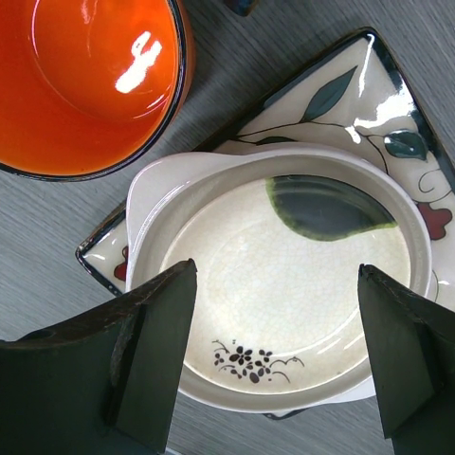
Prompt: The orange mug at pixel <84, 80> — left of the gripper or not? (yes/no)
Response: Yes

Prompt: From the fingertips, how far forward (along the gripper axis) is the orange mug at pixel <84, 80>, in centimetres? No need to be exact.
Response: 9 cm

